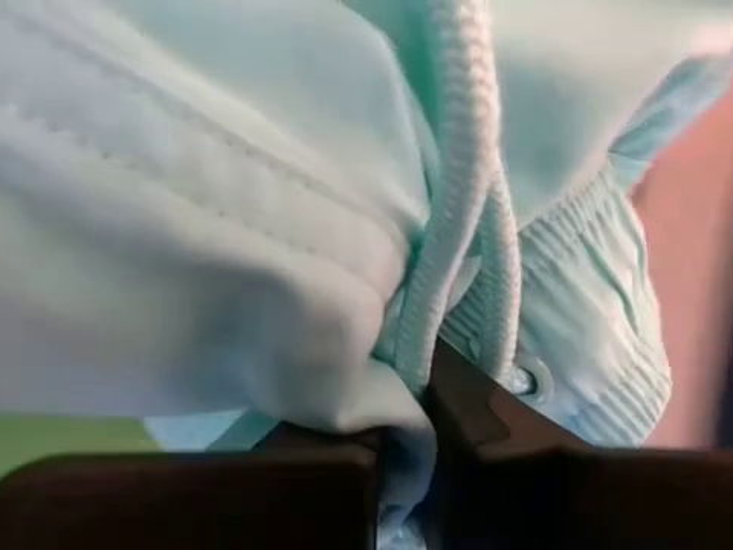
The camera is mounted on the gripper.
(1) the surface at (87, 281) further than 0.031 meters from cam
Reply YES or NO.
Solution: YES
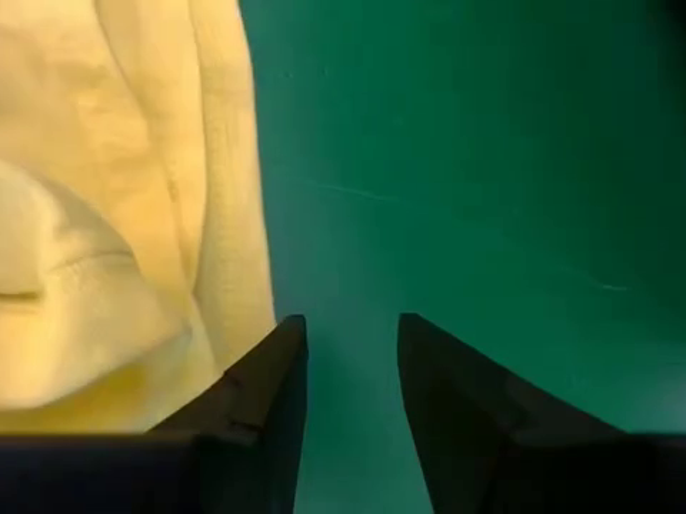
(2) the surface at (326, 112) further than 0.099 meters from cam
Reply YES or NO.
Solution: YES
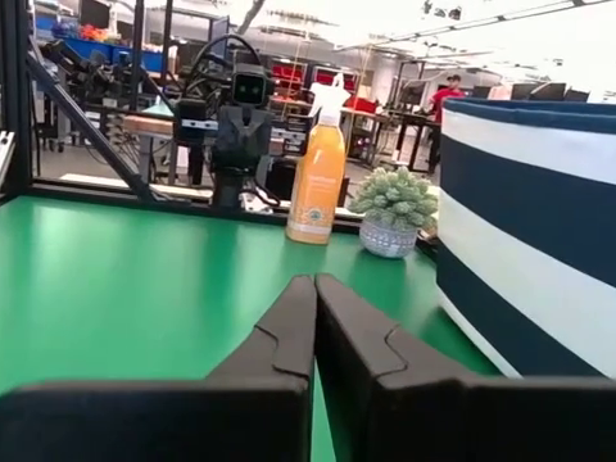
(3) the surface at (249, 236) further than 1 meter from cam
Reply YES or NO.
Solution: NO
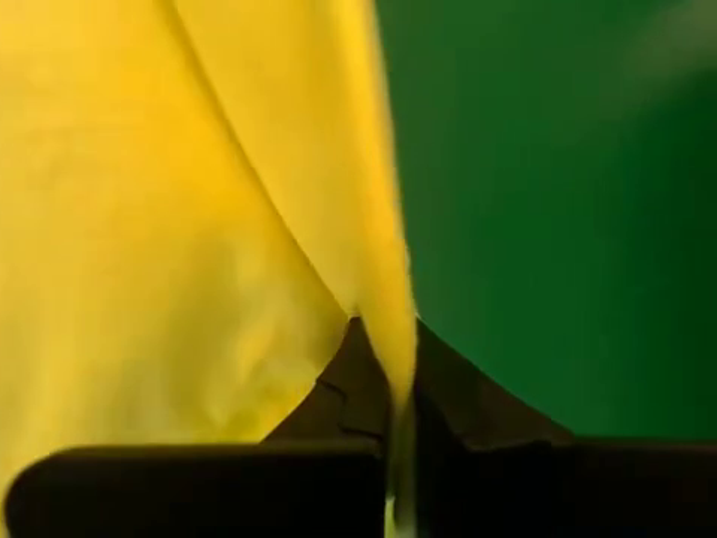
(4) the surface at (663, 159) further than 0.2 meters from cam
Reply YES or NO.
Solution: YES
